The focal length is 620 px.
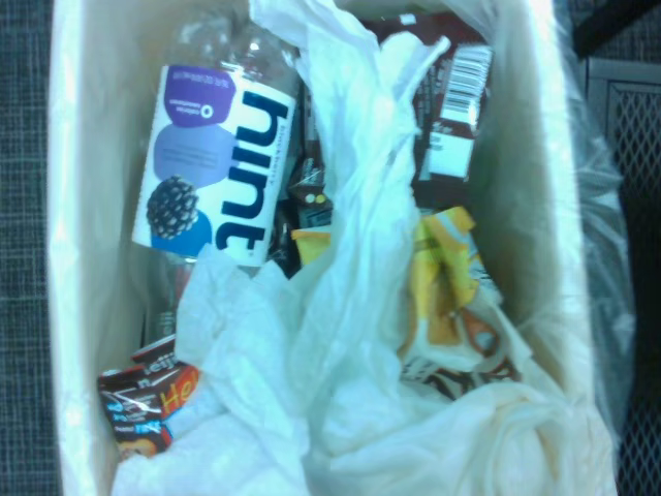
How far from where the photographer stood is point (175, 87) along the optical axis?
13.58 inches

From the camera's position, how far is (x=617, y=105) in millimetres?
809

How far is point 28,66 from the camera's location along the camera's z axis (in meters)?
0.797

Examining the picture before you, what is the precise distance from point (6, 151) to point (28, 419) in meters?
0.342

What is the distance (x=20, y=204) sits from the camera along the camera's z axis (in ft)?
2.611

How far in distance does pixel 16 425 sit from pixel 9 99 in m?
0.415

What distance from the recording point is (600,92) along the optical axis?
807 millimetres

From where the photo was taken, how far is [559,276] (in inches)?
12.37

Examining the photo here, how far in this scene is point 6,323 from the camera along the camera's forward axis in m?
0.794

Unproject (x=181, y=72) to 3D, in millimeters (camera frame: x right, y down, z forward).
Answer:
(-87, -98, 343)

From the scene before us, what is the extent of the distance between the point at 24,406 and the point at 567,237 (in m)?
0.735

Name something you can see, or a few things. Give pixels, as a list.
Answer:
- crumpled white wad (506,444)

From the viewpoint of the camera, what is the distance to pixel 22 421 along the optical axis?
795mm

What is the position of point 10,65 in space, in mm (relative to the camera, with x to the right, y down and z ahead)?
(-419, -237, 796)
